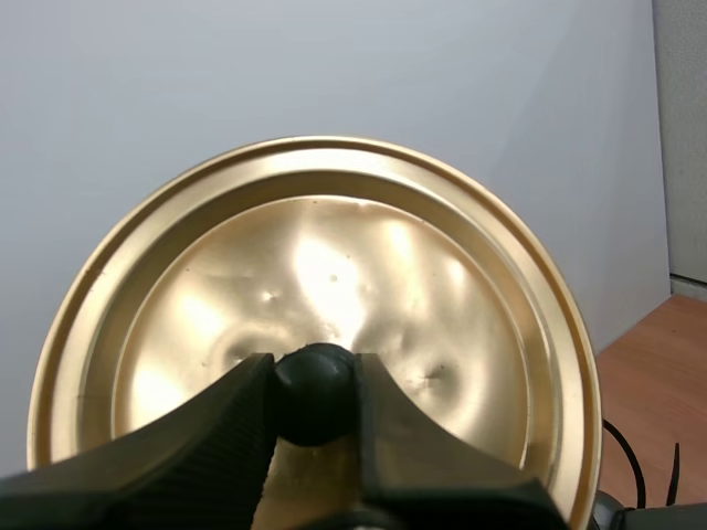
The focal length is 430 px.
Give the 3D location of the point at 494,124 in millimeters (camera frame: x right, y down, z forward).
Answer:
(160, -168, 514)

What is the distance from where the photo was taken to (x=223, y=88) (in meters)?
0.371

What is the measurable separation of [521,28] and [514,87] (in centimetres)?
6.5

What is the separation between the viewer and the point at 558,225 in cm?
60.9

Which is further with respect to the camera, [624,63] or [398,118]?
[624,63]

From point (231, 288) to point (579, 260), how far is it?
62.6cm

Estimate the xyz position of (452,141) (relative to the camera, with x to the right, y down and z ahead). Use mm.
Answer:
(104, -141, 493)

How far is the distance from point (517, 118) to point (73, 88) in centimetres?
46.1

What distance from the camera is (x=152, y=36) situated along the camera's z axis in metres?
0.337

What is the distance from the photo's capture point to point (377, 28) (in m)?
0.419

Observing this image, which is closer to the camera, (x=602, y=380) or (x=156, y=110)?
(x=156, y=110)

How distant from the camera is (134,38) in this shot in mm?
332

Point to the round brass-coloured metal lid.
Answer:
[333,254]

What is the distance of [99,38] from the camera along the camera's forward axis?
0.322 meters

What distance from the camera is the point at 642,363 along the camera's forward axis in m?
0.685

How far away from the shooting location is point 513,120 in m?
0.525

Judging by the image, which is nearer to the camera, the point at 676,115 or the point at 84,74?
the point at 84,74

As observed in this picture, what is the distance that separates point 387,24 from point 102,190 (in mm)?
305
